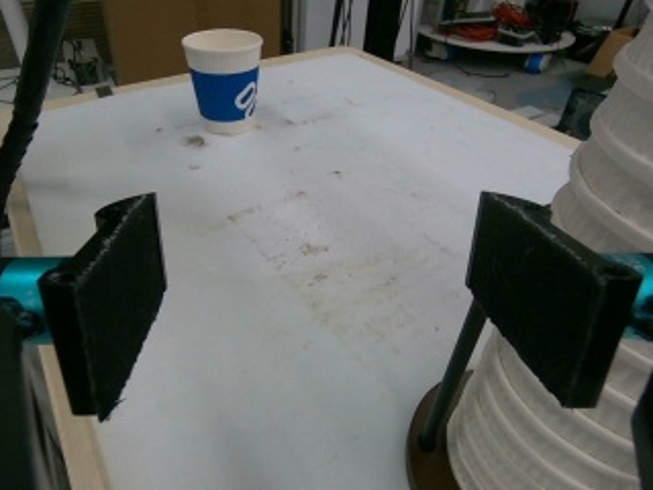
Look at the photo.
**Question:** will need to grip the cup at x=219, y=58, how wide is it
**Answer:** 65 millimeters

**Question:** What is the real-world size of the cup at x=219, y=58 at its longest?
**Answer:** 111 millimeters

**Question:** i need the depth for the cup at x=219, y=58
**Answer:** 425 millimeters

